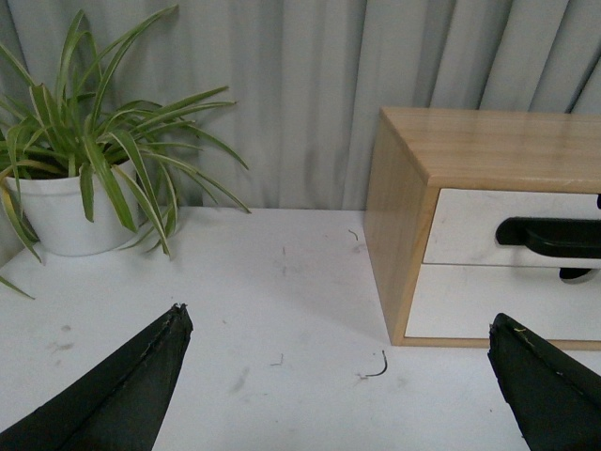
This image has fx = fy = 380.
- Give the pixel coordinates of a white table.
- (283, 283)
